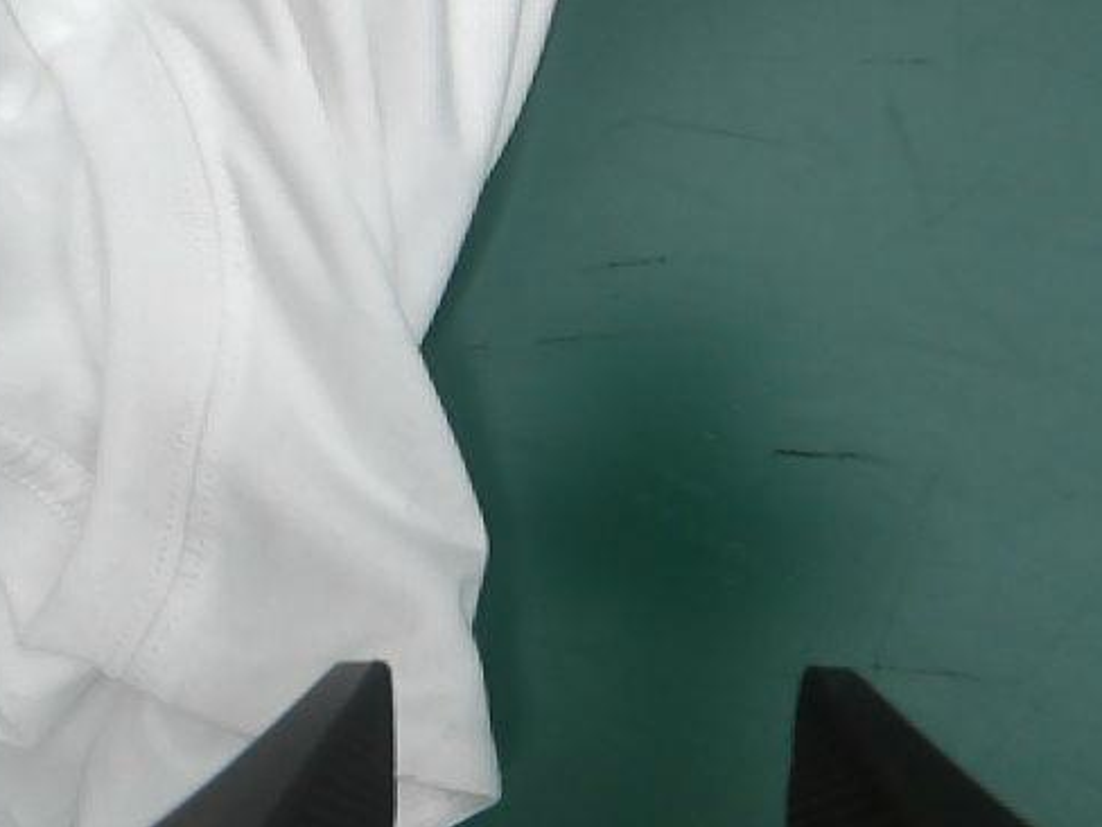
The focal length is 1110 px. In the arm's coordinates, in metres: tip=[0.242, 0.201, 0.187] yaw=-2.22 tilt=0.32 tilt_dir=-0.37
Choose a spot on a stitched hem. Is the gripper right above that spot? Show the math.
Stitched hem: pixel (202, 414)
Going straight down, the gripper lands at: (631, 579)
Offset right in the picture ≈ -0.080 m
Offset up in the picture ≈ 0.032 m
Picture right, in the arm's axes = (cos(yaw), sin(yaw)) = (cos(-2.22), sin(-2.22)) = (-0.605, -0.797)
Picture up, in the arm's axes = (-sin(yaw), cos(yaw)) = (0.797, -0.605)
Move = offset right * picture right + offset up * picture up = -0.080 * (-0.605, -0.797) + 0.032 * (0.797, -0.605) = (0.074, 0.044) m
Target = tip + move = (0.242, 0.201) + (0.074, 0.044) = (0.316, 0.245) m
Length of the move = sqrt(0.074^2 + 0.044^2) = 0.086 m
Lined up (within 0.02 m)? 0.086 >= 0.02, so no
